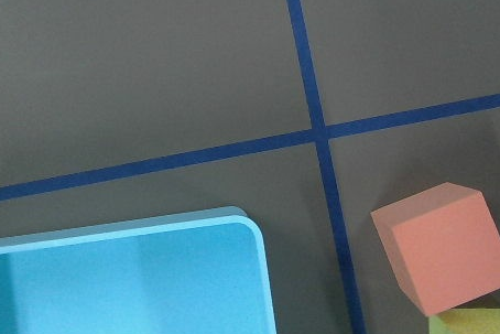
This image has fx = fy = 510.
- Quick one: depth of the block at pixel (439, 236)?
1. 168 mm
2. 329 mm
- 2
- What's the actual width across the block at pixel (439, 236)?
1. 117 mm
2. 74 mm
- 2
